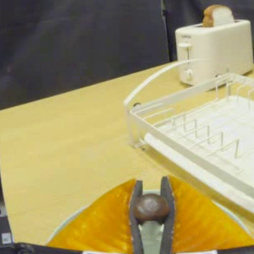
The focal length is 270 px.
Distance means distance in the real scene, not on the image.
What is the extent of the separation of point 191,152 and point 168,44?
1.04 m

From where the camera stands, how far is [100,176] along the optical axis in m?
0.38

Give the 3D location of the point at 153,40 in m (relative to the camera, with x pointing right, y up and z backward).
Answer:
(0.122, 0.454, -1.147)

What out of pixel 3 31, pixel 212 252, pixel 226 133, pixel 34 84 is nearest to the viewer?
pixel 212 252

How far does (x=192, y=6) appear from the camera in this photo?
3.292ft

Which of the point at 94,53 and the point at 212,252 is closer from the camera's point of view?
the point at 212,252

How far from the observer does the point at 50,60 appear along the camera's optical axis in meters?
1.01

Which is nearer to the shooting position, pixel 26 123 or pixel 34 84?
pixel 26 123

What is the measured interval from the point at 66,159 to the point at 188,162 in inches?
8.33

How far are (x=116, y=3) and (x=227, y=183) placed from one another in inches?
39.97

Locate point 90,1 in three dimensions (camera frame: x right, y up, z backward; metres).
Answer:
(-0.164, 0.577, -0.959)

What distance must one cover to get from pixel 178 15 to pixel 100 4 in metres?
0.38

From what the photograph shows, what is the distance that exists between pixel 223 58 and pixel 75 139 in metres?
0.42

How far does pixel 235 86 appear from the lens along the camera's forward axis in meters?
0.61

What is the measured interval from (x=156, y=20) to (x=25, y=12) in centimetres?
59.2

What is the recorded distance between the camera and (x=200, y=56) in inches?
23.67

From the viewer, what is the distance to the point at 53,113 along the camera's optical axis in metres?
0.61

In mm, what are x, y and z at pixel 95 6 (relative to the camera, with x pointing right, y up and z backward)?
(-140, 560, -977)

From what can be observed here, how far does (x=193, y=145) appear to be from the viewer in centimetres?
39.1

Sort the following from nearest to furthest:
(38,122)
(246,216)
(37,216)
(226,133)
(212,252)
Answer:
1. (212,252)
2. (246,216)
3. (37,216)
4. (226,133)
5. (38,122)

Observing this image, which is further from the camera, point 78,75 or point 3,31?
point 78,75

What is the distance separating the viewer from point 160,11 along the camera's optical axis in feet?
3.59

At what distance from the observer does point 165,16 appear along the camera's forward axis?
1145 mm
